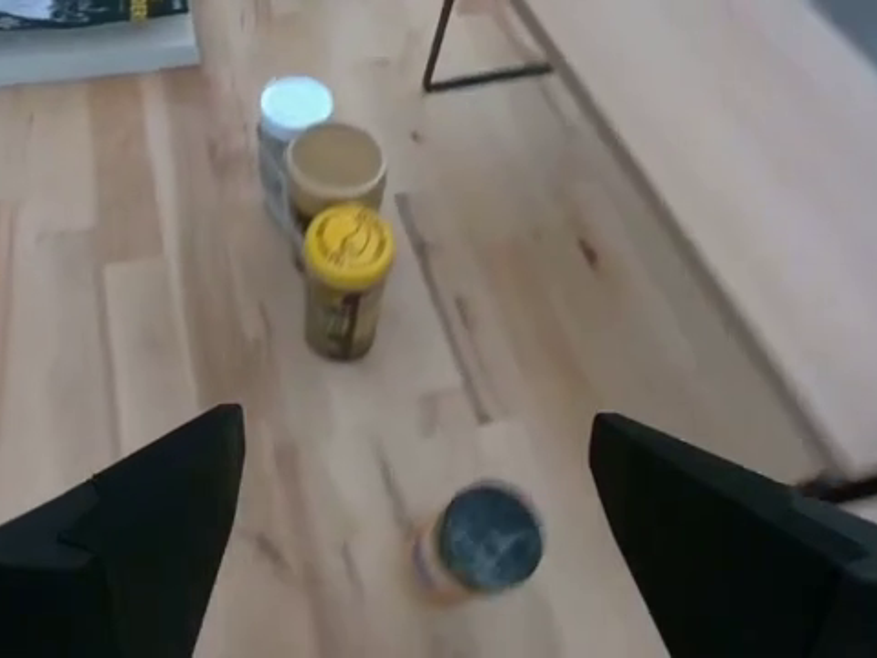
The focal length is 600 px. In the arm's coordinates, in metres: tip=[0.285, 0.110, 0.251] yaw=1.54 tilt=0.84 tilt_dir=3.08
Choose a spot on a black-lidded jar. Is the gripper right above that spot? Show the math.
Black-lidded jar: pixel (488, 536)
Spot straight below the gripper: (370, 579)
Gap right in the picture ≈ 0.046 m
Gap up in the picture ≈ 0.007 m
Picture right, in the arm's axes = (cos(yaw), sin(yaw)) = (cos(1.54), sin(1.54)) = (0.031, 1.000)
Picture up, in the arm's axes = (-sin(yaw), cos(yaw)) = (-1.000, 0.031)
Move = gap right * picture right + gap up * picture up = 0.046 * (0.031, 1.000) + 0.007 * (-1.000, 0.031) = (-0.006, 0.046) m
Target = tip + move = (0.285, 0.110) + (-0.006, 0.046) = (0.279, 0.156) m
Length of the move = sqrt((-0.006)^2 + 0.046^2) = 0.046 m
Lined up (within 0.02 m)? 0.046 >= 0.02, so no
